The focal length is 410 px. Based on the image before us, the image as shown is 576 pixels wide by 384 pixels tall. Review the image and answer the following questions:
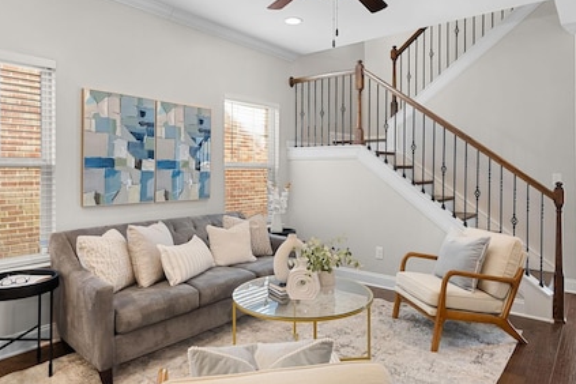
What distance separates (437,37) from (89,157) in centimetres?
491

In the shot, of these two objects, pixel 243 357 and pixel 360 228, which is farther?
pixel 360 228

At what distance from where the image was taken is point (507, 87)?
470cm

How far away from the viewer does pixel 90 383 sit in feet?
8.99

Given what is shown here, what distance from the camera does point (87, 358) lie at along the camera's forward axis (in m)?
2.76

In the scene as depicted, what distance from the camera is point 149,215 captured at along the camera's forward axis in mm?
4008

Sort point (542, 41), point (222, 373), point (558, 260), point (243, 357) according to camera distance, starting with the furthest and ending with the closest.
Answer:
point (542, 41) > point (558, 260) > point (243, 357) > point (222, 373)

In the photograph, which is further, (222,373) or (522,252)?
(522,252)

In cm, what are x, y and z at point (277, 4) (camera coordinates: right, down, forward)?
(-8, -137, 294)

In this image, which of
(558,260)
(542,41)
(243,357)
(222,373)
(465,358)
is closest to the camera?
(222,373)

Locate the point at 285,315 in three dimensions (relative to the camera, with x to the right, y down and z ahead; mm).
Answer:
(-14, 760, 2640)

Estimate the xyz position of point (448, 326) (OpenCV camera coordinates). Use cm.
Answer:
(138, 114, 362)

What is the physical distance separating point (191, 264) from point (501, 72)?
406 centimetres

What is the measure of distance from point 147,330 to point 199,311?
0.44 m

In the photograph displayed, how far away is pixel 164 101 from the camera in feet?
13.2

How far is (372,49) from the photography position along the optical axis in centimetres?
677

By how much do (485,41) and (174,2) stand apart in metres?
3.58

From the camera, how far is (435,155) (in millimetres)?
5227

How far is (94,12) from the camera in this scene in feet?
11.4

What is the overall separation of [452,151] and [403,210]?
1185mm

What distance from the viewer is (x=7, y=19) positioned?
299 centimetres

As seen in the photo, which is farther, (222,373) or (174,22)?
(174,22)

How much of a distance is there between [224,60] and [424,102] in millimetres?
2651
